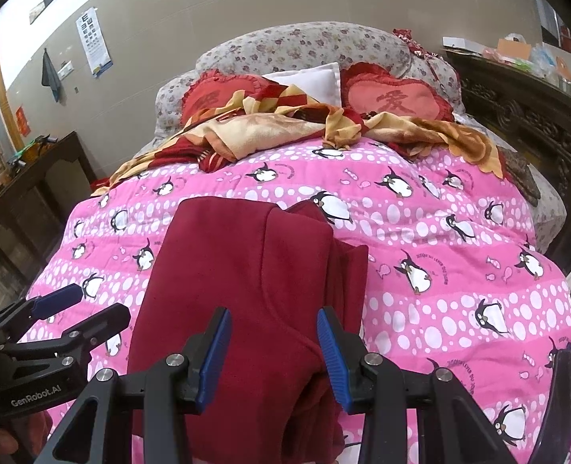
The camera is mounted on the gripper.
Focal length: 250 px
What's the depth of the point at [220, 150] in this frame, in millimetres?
392 mm
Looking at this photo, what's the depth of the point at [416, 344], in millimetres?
199 mm
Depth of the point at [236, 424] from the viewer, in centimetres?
10.9 cm
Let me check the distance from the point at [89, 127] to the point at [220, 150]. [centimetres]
162.6 cm
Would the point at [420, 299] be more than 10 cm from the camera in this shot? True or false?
true
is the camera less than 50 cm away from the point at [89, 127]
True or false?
false
